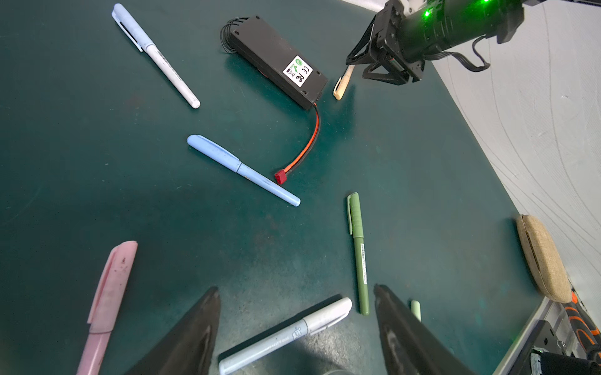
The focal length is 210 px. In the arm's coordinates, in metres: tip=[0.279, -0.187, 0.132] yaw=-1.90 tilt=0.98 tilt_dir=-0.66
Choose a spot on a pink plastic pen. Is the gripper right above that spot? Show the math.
Pink plastic pen: at (115, 274)
Where the gripper would land: (236, 294)
Error right in the image ~ -0.093 m
Error up in the image ~ 0.015 m
Image right, in the arm's axes = (cos(yaw), sin(yaw)) = (cos(-1.90), sin(-1.90)) = (-0.323, -0.946)
Image up, in the arm's axes = (-sin(yaw), cos(yaw)) = (0.946, -0.323)
Move = error right * image right + error up * image up = -0.093 * (-0.323, -0.946) + 0.015 * (0.946, -0.323) = (0.044, 0.083) m
Target = tip + move = (0.279, -0.187) + (0.044, 0.083) = (0.323, -0.104) m
Distance to move = sqrt(0.044**2 + 0.083**2) = 0.094 m
Lined up (within 0.02 m)? 0.094 >= 0.02, so no
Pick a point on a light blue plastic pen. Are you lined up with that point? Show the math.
Light blue plastic pen: at (199, 142)
Where the gripper would land: (236, 294)
Error right in the image ~ -0.056 m
Error up in the image ~ 0.135 m
Image right, in the arm's axes = (cos(yaw), sin(yaw)) = (cos(-1.90), sin(-1.90)) = (-0.323, -0.946)
Image up, in the arm's axes = (-sin(yaw), cos(yaw)) = (0.946, -0.323)
Move = error right * image right + error up * image up = -0.056 * (-0.323, -0.946) + 0.135 * (0.946, -0.323) = (0.146, 0.009) m
Target = tip + move = (0.279, -0.187) + (0.146, 0.009) = (0.425, -0.178) m
Distance to move = sqrt(0.146**2 + 0.009**2) = 0.146 m
Lined up (within 0.02 m)? 0.146 >= 0.02, so no
